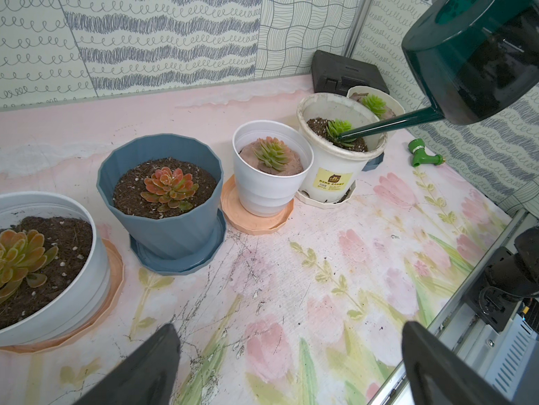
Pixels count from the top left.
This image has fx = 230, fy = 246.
Figure out if the end effector must move up or down in its own image frame to point at the dark green watering can located at <481, 48>. up
How far away is the blue pot located at <175, 236> from the hand's fingertips? 0.231 metres
My fingers vs the dark green watering can located at <481, 48>: how far apart, left to right? right: 0.214 metres
Tell me the distance from the viewpoint to the succulent located at <171, 187>. 0.296 metres
How much more must the gripper move forward for its fingers to be level with the dark green watering can located at <481, 48>? 0.244 metres
Left or right: where is the succulent located at <171, 187> relative to the jaws? left
